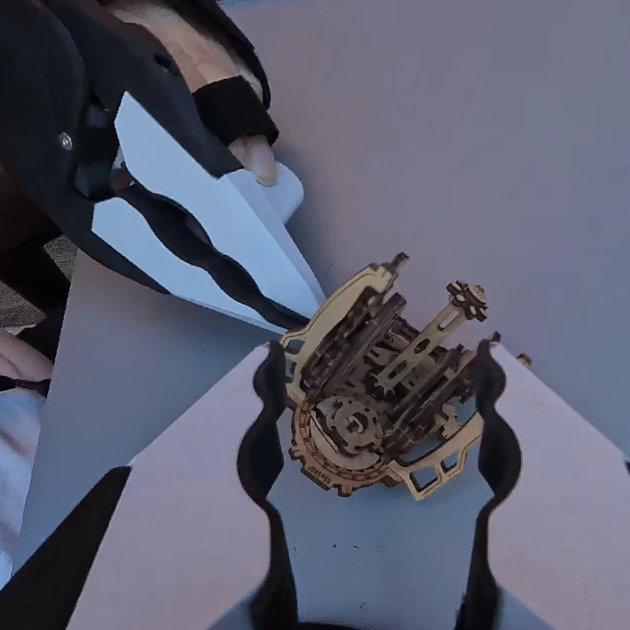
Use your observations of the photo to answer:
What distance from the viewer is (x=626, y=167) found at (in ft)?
0.831

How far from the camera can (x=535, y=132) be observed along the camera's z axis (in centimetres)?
27.8

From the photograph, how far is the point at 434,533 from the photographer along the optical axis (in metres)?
0.201

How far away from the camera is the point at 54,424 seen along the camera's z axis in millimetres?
278

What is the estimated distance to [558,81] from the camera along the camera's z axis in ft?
0.949

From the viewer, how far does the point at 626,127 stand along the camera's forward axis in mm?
263

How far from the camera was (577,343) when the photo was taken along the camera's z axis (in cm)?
22.0

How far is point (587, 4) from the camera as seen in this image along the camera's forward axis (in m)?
0.308

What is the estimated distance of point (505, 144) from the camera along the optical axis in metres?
0.280
